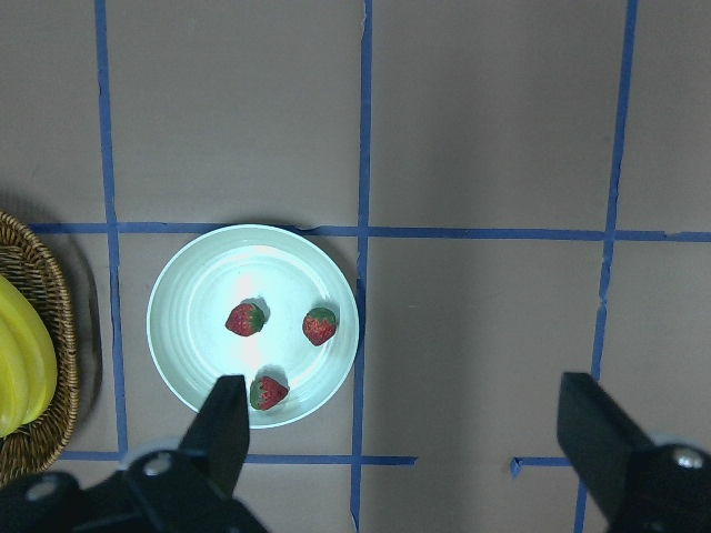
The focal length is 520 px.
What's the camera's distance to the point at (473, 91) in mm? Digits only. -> 479
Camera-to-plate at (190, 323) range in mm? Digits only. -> 500
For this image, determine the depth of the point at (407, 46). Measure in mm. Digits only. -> 471
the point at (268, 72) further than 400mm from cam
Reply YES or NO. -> YES
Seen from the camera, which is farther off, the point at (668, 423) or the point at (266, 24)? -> point at (668, 423)
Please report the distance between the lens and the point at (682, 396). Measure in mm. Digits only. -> 533
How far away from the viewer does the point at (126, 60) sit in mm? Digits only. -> 468
